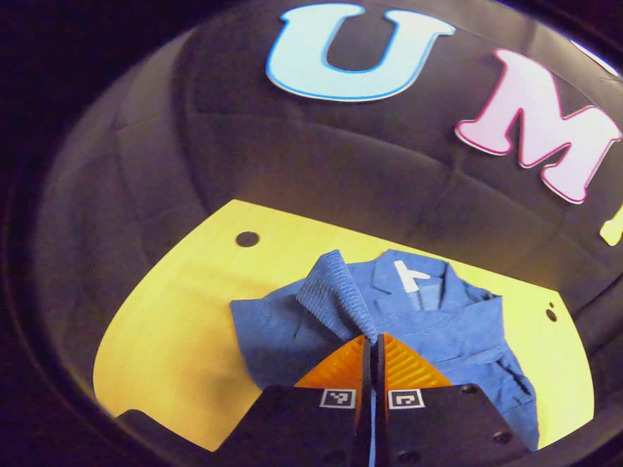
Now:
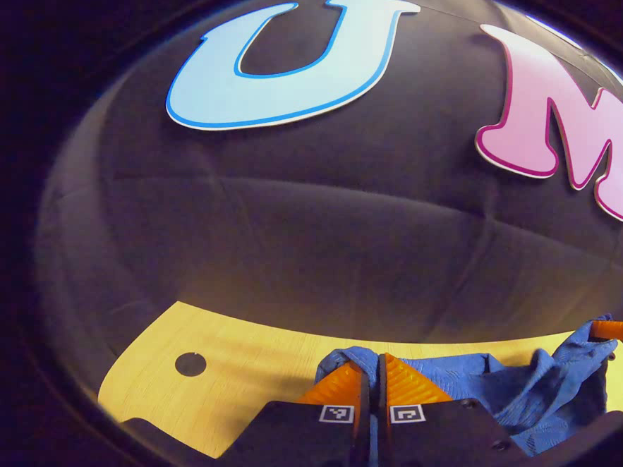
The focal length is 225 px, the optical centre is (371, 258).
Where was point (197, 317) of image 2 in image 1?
[253, 209]
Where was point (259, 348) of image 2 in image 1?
[300, 231]
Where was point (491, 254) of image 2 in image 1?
[455, 191]
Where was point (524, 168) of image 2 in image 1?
[484, 146]
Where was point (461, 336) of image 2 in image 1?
[433, 245]
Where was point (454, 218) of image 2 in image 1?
[436, 165]
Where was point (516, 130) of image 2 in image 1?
[485, 124]
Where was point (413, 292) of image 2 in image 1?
[405, 205]
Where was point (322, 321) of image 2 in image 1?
[345, 217]
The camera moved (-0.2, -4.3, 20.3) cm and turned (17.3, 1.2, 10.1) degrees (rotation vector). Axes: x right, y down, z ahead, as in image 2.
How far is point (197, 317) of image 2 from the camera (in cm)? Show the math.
Match in image 1: (253, 209)
Lens distortion: too large to triangulate
Depth by eye ≈ 30.8 cm
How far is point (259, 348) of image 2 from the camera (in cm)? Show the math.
Match in image 1: (300, 231)
Lens distortion: too large to triangulate
Depth by eye ≈ 28.4 cm
